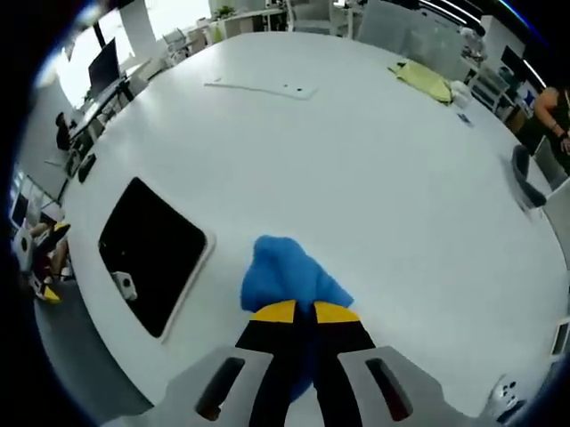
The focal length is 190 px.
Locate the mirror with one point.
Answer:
(146,254)

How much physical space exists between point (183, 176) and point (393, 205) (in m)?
0.29

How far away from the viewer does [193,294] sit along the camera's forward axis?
6.92 inches

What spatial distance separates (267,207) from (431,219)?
0.693 ft

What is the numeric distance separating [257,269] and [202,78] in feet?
1.82

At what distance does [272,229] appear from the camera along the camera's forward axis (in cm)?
20.3

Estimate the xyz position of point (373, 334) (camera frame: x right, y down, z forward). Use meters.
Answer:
(0.079, 0.123, 0.156)

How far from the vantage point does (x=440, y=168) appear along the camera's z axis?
0.23 metres

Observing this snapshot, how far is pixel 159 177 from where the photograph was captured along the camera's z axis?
24.0 cm

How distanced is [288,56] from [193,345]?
673mm

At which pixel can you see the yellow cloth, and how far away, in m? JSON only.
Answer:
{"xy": [423, 80], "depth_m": 0.351}

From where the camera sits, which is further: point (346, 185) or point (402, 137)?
point (402, 137)

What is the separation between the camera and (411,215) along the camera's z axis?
20.4cm

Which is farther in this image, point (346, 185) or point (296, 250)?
point (346, 185)

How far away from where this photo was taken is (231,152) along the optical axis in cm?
24.8

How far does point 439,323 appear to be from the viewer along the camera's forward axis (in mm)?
151

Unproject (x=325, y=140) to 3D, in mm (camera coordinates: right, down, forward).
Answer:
(40, -109, 251)

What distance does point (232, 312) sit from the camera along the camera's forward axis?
0.17 m

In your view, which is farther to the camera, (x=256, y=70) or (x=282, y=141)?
(x=256, y=70)

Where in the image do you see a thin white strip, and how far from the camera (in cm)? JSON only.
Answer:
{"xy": [258, 87], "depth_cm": 32.0}
